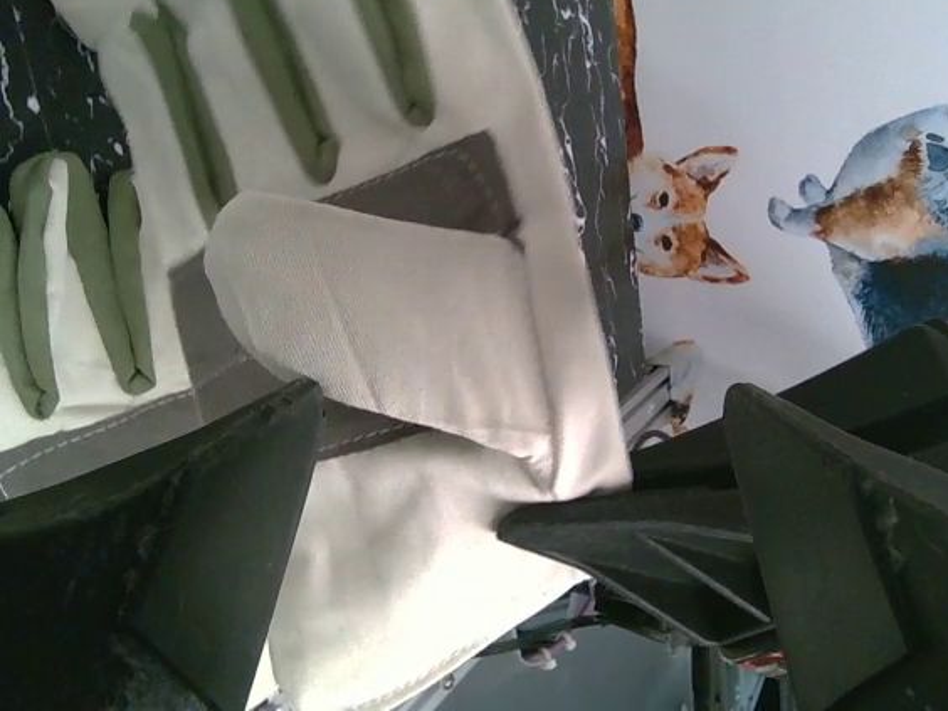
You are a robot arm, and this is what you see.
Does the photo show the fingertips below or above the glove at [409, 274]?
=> below
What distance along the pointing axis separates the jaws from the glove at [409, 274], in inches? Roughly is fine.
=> 1 inch
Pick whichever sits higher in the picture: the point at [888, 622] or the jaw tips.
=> the jaw tips
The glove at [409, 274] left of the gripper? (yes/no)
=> yes
